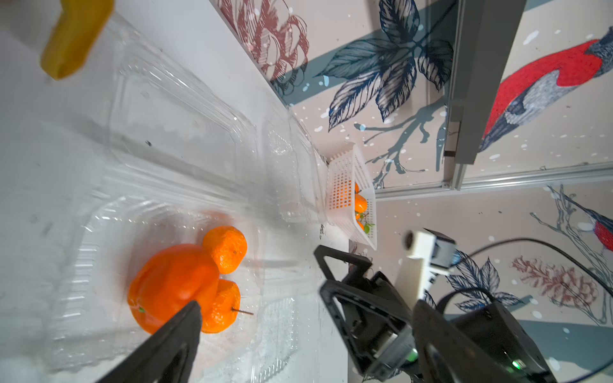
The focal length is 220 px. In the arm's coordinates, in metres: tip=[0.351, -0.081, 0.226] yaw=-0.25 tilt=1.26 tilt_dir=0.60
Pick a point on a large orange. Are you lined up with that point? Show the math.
Large orange: pixel (220, 317)
Going straight down, the gripper lands at: (82, 287)
Error right in the picture: about 0.117 m
Error up in the picture: about -0.037 m
Picture right, in the arm's axes = (cos(yaw), sin(yaw)) = (cos(-0.25), sin(-0.25)) = (0.969, -0.247)
Picture up, in the arm's axes = (-sin(yaw), cos(yaw)) = (0.247, 0.969)
Move = error right * picture right + error up * picture up = 0.117 * (0.969, -0.247) + (-0.037) * (0.247, 0.969) = (0.104, -0.065) m
Goal = tip + move = (0.351, -0.081) + (0.104, -0.065) = (0.455, -0.146) m
Distance to move = sqrt(0.104^2 + (-0.065)^2) = 0.123 m
Lined up (within 0.02 m)? 0.123 >= 0.02, so no
